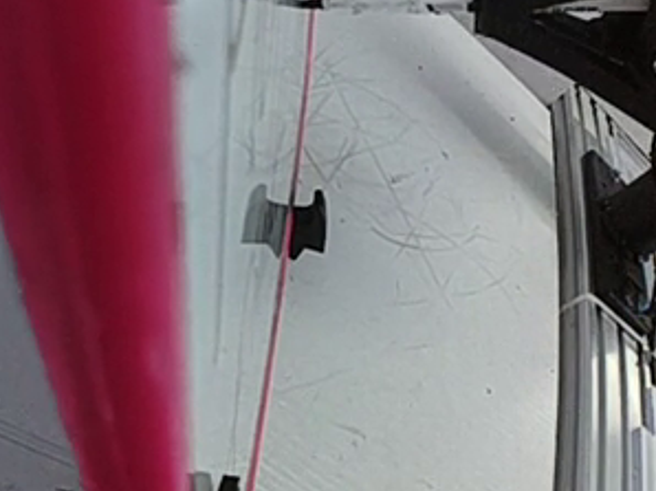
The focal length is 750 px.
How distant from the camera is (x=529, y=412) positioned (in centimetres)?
44.5

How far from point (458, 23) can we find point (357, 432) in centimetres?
47.6

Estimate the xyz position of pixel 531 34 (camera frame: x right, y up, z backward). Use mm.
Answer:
(65, 63, -222)

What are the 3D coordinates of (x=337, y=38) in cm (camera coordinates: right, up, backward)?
(0.9, 14.6, -52.1)

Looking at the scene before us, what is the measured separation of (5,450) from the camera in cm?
23.1

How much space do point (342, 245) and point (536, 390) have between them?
166mm

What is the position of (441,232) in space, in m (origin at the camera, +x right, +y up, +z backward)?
(0.073, 0.008, -0.478)

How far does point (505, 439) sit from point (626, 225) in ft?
0.919

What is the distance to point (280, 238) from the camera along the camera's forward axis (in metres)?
0.364

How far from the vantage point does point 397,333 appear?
0.397 m

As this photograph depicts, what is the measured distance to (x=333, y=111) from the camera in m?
0.467

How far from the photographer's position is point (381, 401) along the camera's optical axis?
0.365 metres

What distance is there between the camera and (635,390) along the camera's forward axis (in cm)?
52.5

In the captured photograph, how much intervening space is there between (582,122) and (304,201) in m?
0.421

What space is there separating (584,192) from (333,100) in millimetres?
279

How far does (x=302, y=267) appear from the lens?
374mm

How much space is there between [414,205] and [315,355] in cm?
15.7

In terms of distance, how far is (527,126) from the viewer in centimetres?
66.8
